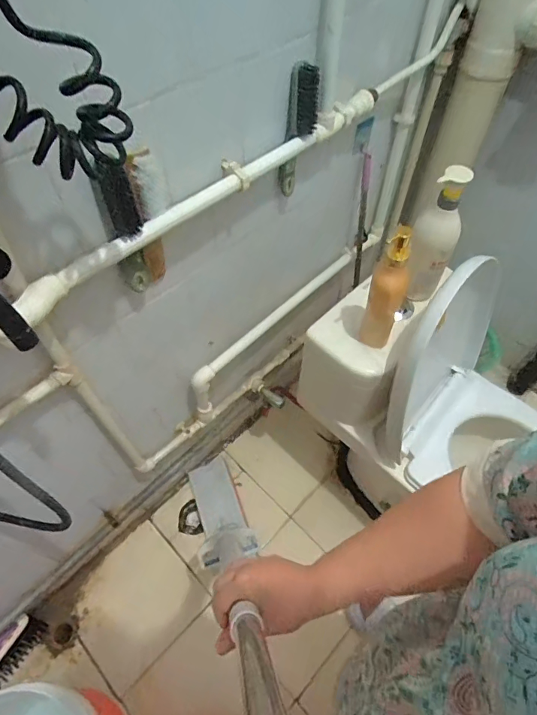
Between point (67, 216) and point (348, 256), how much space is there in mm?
795

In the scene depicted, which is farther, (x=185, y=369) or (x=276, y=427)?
(x=276, y=427)

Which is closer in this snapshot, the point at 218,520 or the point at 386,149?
the point at 386,149

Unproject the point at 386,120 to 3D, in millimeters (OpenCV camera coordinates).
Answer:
(271, -544, 976)

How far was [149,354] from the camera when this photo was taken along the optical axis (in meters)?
0.849

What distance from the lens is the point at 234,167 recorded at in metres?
0.655

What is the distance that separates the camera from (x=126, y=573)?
1.136 metres

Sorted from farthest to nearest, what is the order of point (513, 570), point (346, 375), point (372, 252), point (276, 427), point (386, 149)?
1. point (276, 427)
2. point (372, 252)
3. point (386, 149)
4. point (346, 375)
5. point (513, 570)

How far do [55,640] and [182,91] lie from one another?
1.288m

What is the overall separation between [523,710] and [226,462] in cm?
118.6

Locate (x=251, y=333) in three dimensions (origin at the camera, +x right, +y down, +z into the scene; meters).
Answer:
(-0.040, -0.059, 1.036)

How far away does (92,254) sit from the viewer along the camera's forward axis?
54.8 cm

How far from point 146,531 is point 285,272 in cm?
81.5

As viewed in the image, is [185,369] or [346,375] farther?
[185,369]

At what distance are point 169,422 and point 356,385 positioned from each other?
1.563ft

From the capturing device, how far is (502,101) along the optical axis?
3.450 feet

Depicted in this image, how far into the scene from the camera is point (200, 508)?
129.1cm

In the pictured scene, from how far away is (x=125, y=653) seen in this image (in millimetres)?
1115

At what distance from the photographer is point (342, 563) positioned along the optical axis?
39.6 cm

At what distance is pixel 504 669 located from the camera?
0.219 m

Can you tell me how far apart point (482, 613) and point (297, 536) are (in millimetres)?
1088

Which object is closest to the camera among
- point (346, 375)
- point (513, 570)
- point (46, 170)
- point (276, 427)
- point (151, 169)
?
point (513, 570)

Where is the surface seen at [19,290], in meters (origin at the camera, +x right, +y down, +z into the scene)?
(-0.302, -0.081, 0.517)
